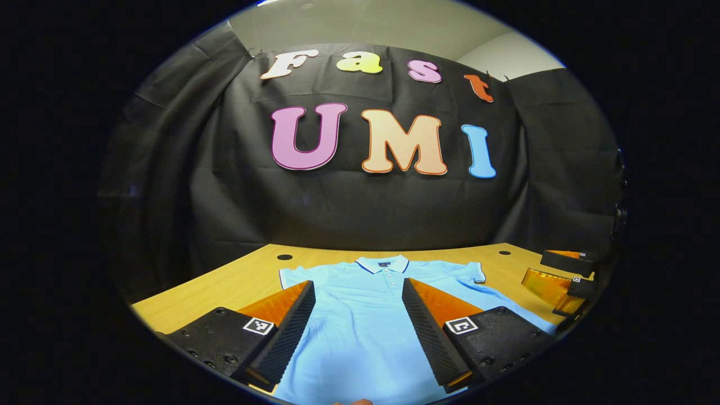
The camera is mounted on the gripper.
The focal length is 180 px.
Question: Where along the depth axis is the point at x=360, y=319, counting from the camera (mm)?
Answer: 243

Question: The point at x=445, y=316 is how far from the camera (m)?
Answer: 0.075

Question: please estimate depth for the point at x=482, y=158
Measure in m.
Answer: 0.615

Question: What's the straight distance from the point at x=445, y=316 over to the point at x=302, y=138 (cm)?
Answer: 68.5

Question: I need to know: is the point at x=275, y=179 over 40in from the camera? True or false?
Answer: false

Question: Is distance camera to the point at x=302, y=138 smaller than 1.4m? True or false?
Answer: true

